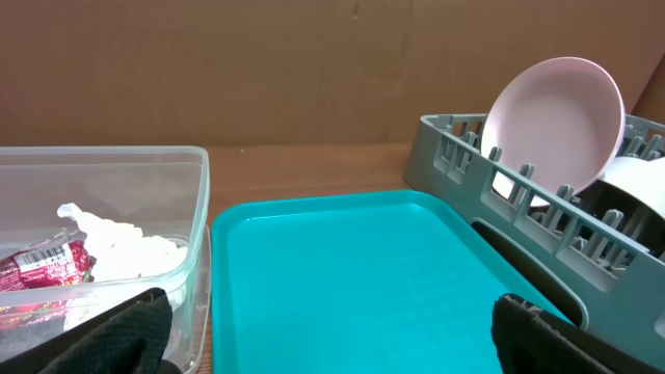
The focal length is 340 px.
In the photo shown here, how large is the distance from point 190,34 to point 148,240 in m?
0.341

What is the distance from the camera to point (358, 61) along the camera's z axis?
1.907ft

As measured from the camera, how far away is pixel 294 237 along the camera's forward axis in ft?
1.260

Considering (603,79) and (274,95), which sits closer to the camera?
(603,79)

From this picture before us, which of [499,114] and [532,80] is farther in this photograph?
[499,114]

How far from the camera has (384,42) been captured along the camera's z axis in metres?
0.576

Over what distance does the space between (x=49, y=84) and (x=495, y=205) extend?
63.2 centimetres

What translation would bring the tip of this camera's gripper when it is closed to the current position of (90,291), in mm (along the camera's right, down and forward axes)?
(-124, 19, 76)

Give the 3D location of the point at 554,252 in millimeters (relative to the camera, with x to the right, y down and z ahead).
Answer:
(213, 63, 323)

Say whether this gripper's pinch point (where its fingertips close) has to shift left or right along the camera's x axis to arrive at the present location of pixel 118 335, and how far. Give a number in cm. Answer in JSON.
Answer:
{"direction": "left", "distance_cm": 4.6}

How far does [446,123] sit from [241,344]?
0.426 meters

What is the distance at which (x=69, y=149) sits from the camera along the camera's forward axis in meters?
0.300

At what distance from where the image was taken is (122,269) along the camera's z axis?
272mm

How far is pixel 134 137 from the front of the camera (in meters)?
0.552

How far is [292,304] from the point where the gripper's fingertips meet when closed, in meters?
0.220

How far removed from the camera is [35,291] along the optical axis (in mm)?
166

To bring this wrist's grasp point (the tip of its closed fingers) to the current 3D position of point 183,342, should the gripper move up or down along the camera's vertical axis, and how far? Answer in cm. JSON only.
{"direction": "down", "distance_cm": 7.0}

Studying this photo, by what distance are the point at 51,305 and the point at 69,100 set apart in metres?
0.464

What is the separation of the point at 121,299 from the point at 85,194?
0.195 meters

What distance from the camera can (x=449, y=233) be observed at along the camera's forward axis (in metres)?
0.420

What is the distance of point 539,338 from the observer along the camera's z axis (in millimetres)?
75

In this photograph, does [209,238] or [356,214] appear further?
[356,214]

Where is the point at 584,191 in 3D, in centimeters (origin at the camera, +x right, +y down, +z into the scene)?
(29.8, 0.4, 39.8)

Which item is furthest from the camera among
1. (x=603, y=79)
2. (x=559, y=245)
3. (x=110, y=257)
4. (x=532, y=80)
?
(x=532, y=80)

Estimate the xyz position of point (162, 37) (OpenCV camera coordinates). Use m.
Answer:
(-0.252, -0.221, 0.492)

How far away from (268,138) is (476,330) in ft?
1.484

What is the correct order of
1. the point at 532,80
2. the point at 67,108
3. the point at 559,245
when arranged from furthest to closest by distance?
1. the point at 67,108
2. the point at 532,80
3. the point at 559,245
